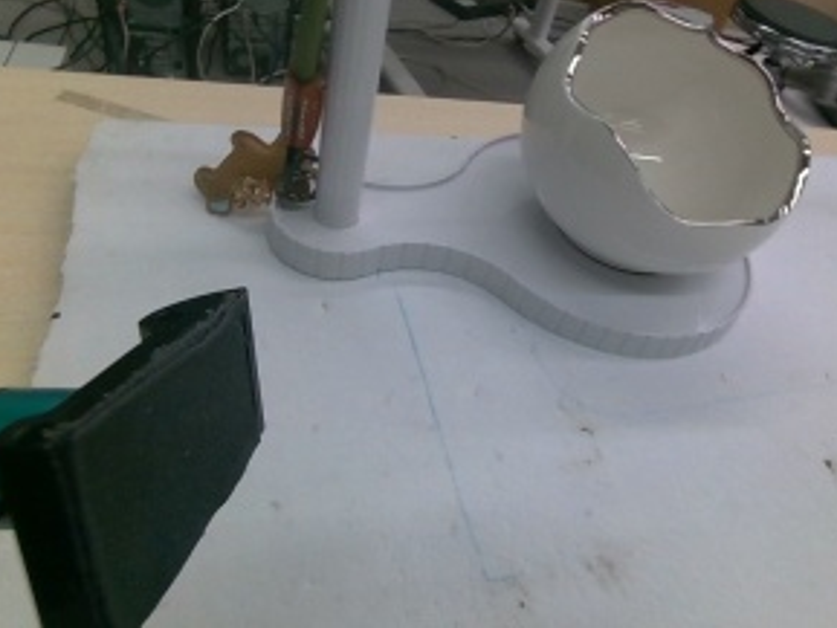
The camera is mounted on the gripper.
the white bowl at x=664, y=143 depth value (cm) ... 34.4
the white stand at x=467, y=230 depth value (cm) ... 30.7
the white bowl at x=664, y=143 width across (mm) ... 125
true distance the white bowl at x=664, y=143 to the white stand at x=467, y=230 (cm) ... 12.4
